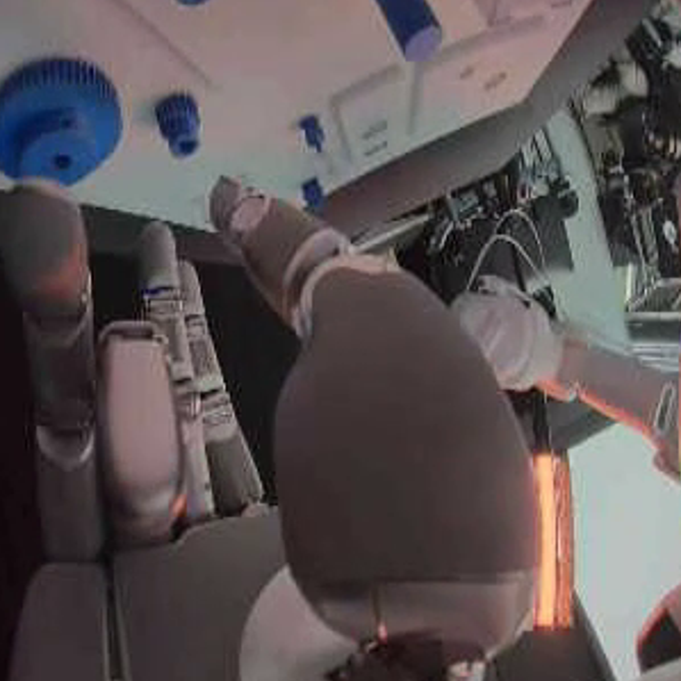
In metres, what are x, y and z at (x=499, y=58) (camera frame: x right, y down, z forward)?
(0.138, -0.174, 0.193)

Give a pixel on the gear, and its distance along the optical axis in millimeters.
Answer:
(51, 119), 70 millimeters

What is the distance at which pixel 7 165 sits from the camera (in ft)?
0.228

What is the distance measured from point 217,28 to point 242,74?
1.34 inches

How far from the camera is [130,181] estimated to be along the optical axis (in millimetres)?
156

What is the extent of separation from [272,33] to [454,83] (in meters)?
0.170

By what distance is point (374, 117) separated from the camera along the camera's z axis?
22.0 centimetres

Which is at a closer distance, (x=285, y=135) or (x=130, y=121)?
(x=130, y=121)

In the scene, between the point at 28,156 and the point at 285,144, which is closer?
the point at 28,156

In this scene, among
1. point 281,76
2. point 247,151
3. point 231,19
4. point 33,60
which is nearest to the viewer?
point 33,60

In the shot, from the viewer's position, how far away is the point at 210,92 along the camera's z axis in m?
0.131

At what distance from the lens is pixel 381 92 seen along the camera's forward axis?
0.194 metres

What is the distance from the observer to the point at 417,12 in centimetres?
8.5

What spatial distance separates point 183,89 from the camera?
11.8cm

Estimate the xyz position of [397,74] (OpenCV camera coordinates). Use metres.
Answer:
(0.047, -0.146, 0.184)

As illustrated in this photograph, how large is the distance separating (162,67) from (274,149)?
0.400ft

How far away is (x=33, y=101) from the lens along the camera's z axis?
0.060m

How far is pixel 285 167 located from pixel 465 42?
16.8 centimetres
